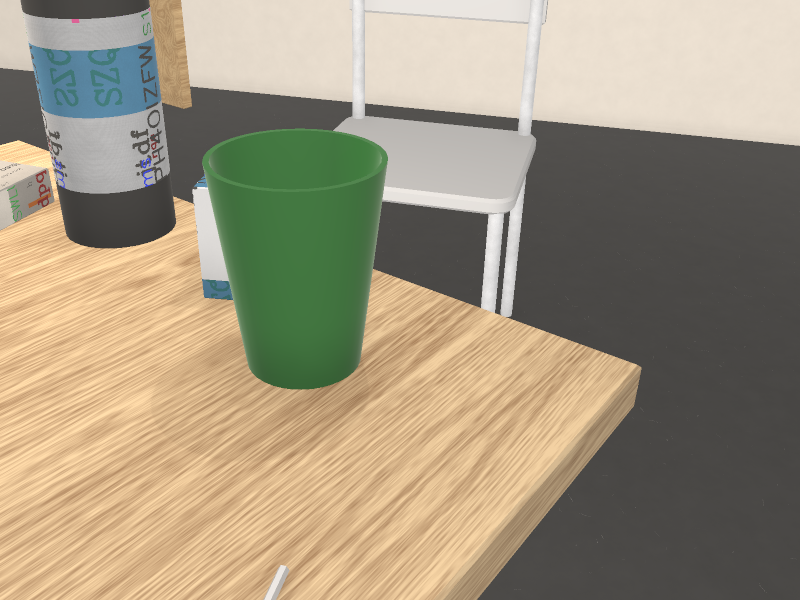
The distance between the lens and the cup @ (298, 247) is 37cm.
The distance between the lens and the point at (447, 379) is 43cm.
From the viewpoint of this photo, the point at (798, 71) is 310cm away.
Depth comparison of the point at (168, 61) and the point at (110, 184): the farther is the point at (168, 61).
